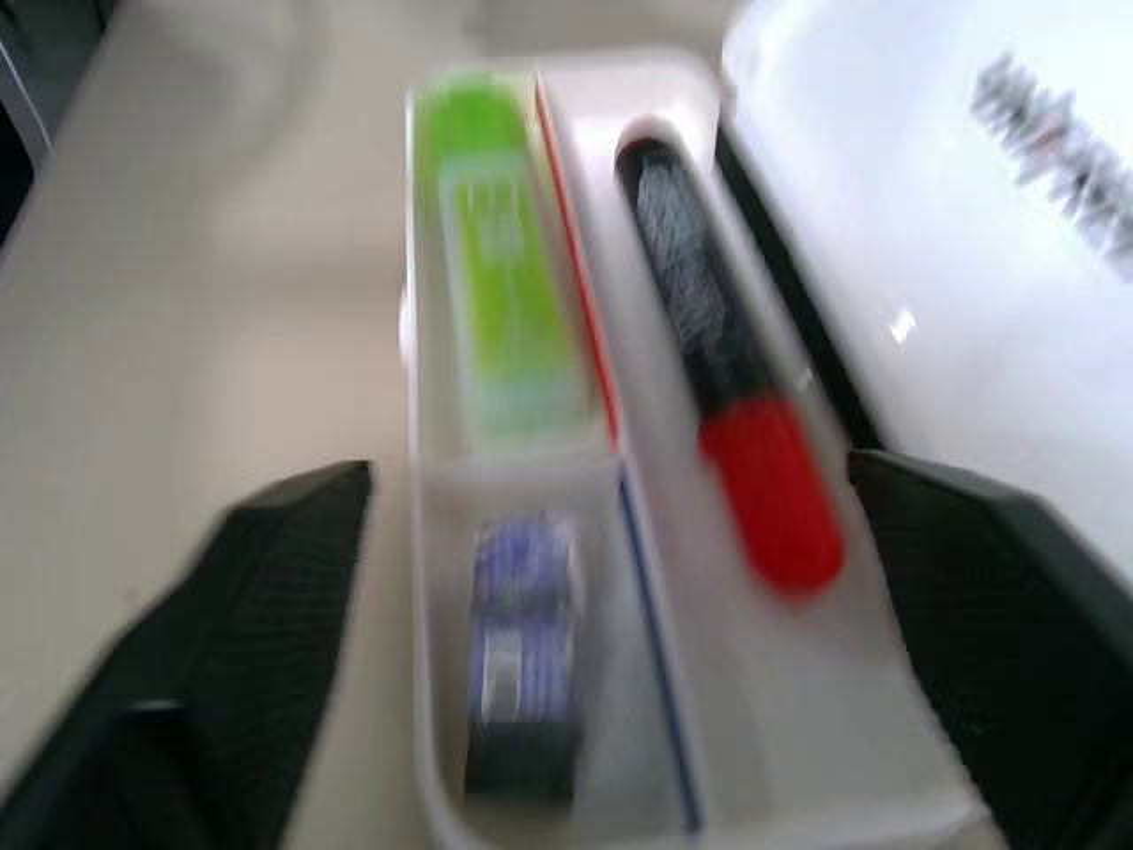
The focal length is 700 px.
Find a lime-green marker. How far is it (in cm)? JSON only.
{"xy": [521, 363], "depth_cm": 14.9}
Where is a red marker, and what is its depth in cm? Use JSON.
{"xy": [753, 441], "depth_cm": 13.1}
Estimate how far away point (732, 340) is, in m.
0.144
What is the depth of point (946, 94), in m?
0.137
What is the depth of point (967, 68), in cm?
13.4
